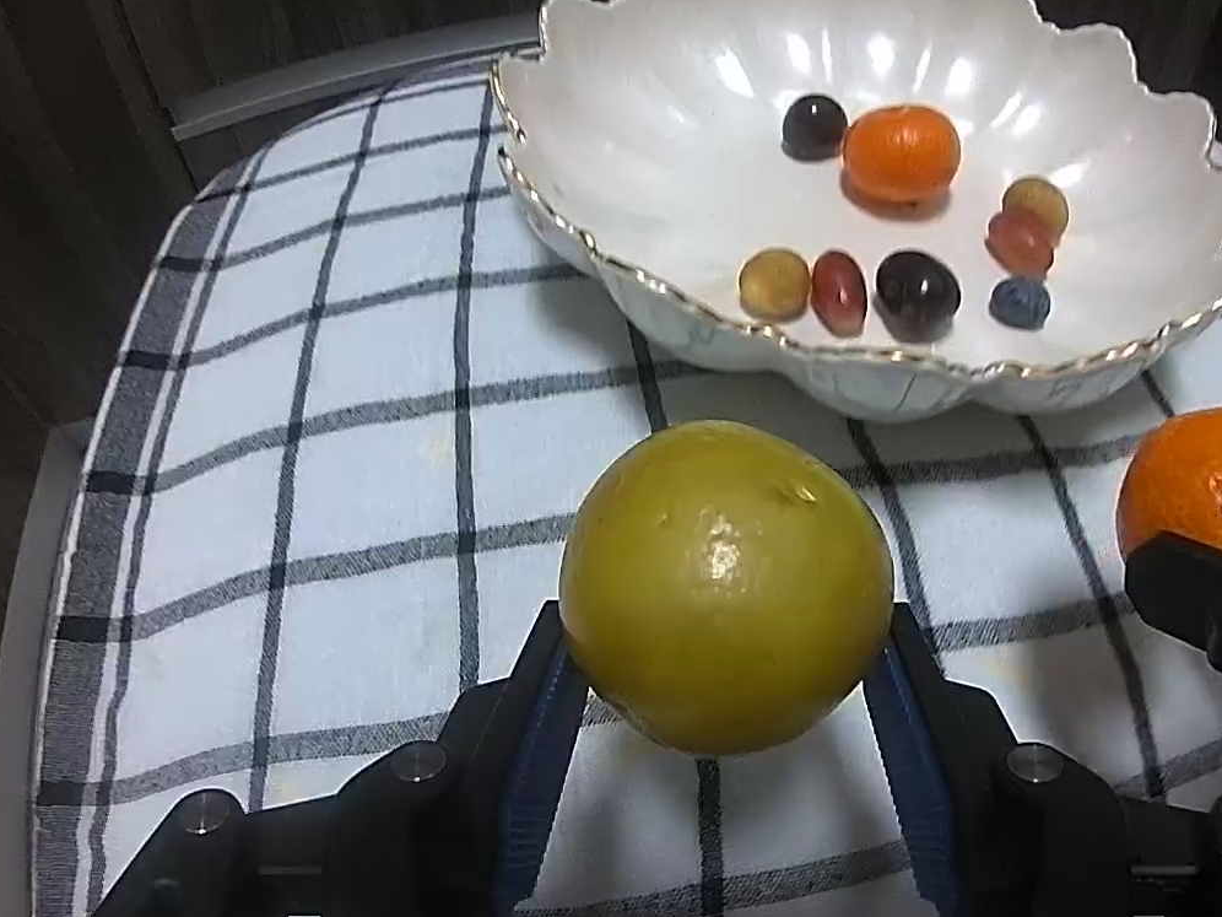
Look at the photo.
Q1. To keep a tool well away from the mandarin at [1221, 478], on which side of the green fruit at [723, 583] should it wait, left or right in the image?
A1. left

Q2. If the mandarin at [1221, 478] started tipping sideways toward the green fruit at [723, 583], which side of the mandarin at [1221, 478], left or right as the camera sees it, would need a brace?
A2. left

